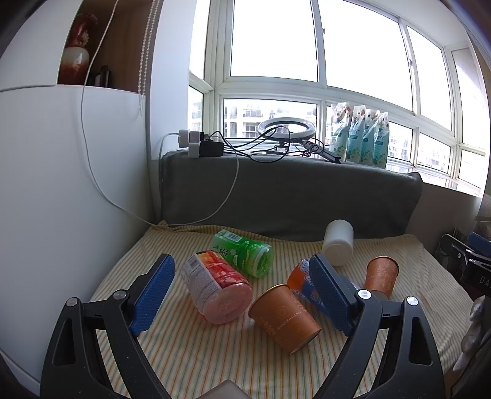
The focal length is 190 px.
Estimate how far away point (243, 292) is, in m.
0.238
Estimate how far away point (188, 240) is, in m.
0.449
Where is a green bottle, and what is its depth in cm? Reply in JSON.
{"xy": [249, 257], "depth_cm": 32.1}
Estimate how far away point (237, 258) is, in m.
0.335
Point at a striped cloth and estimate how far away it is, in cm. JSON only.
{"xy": [191, 354], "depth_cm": 18.3}
